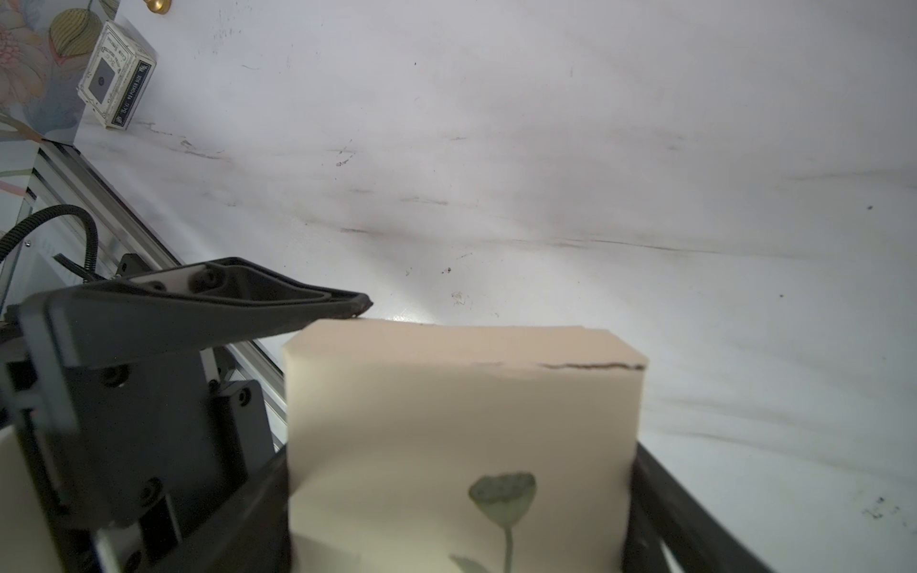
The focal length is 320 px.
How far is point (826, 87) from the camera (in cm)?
20.7
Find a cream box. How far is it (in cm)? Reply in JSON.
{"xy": [446, 411], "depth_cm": 7.5}
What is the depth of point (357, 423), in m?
0.07
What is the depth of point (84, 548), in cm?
10.4
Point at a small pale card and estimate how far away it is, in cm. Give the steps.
Position in the image: (116, 74)
Endpoints: (98, 119), (131, 39)
Span in pixels = sqrt((131 - 98)^2 + (119 - 39)^2) = 87 px
Physical span ≈ 9.4 cm
Depth = focal length * physical span / span in pixels = 320 * 9.4 / 87 = 34.6 cm
